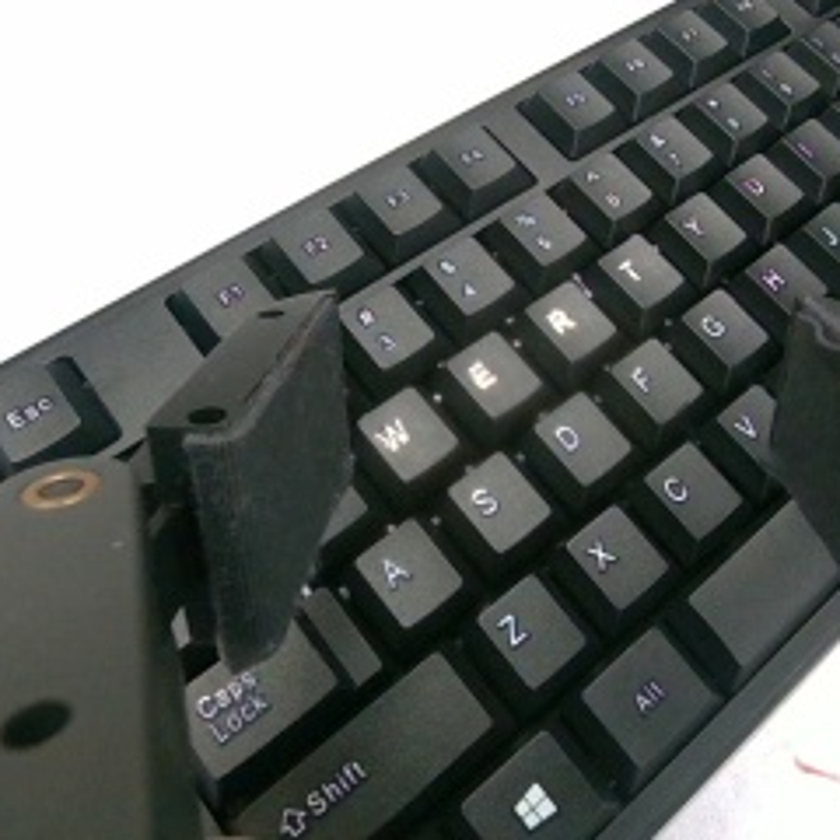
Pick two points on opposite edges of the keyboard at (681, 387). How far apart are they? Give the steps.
Physical size ≈ 13.1 cm
Edges: (519, 89), (825, 651)
Size in the image = sqrt((825 - 519)^2 + (651 - 89)^2) = 640 px
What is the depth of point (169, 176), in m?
0.17
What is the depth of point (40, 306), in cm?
15.4
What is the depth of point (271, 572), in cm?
8.2
